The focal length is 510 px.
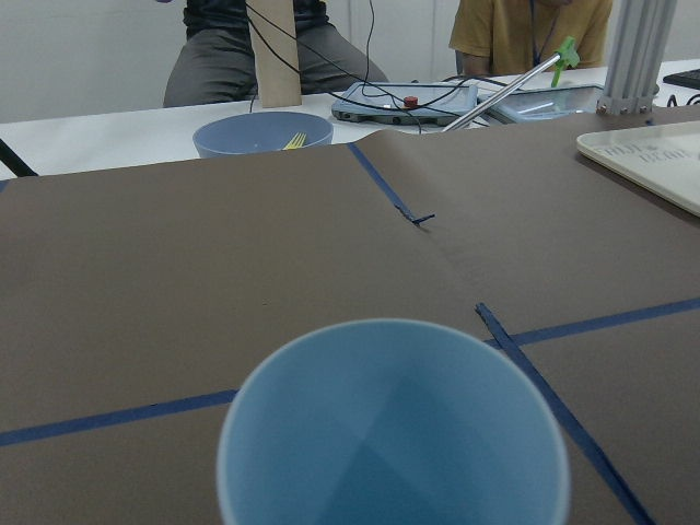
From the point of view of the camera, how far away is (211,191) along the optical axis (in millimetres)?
528

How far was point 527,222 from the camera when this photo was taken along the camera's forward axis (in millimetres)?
458

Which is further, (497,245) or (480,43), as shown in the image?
(480,43)

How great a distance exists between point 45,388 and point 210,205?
0.815 feet

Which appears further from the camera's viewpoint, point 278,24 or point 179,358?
point 278,24

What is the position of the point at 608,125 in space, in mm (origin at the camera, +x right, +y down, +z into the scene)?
(348, -189, 684)

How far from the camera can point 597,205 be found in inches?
19.08

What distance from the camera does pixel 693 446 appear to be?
0.828 ft

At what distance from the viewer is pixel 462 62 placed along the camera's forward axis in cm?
171.9

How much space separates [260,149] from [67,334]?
1.631ft

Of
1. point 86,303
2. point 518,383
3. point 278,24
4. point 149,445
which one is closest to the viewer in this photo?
point 518,383

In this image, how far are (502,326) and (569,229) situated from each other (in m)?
0.159

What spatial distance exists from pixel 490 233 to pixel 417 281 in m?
0.101

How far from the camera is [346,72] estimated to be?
1.326m

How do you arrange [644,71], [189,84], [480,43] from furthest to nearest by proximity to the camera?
1. [480,43]
2. [189,84]
3. [644,71]

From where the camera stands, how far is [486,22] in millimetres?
1589

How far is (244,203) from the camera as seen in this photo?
19.83 inches

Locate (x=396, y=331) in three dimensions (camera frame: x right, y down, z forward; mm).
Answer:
(17, 24, 185)

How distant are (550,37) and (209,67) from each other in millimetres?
1020

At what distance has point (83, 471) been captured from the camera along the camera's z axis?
0.813 ft

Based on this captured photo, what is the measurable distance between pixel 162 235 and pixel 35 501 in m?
0.256

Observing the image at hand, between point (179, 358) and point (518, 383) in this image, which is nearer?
point (518, 383)

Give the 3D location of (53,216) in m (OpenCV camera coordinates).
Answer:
(-0.286, -0.048, 0.489)
